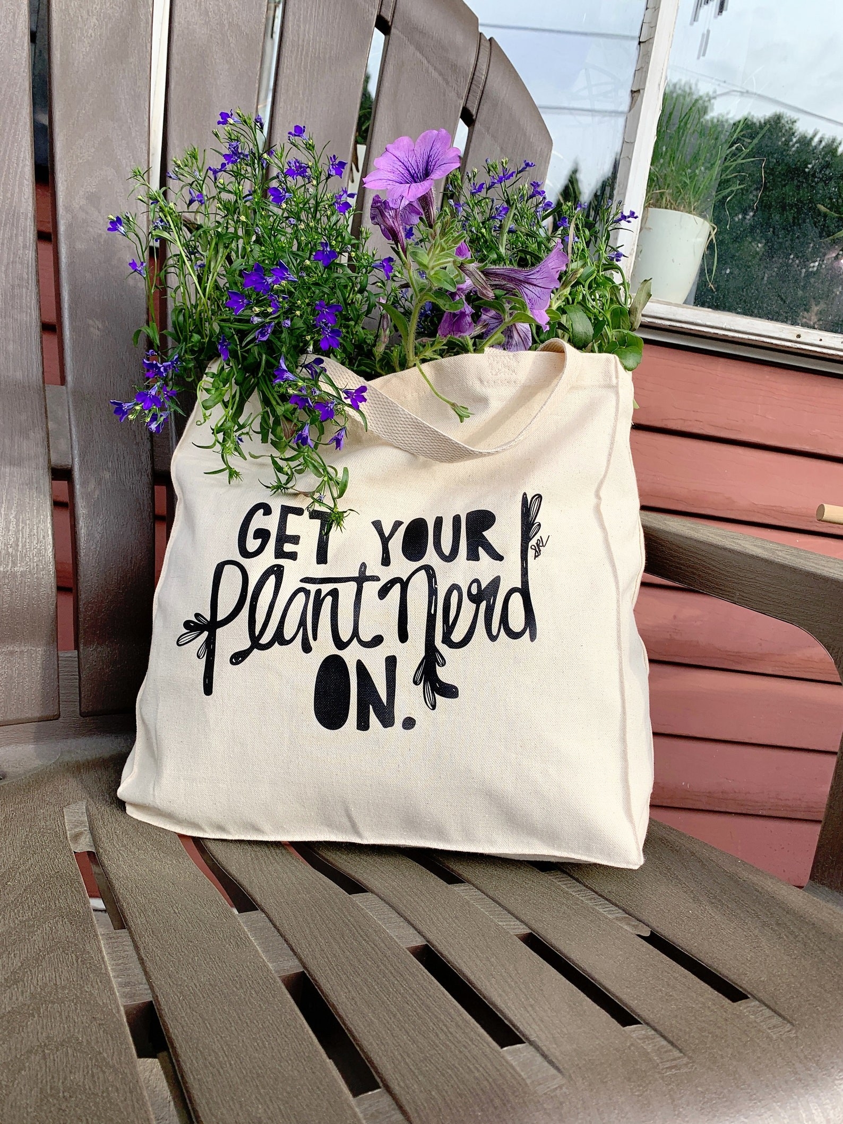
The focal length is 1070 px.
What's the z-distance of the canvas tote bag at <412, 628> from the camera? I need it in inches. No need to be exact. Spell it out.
thirty-four inches

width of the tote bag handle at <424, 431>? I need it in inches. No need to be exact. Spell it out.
one inch

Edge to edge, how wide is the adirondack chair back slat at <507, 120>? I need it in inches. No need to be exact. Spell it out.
three inches

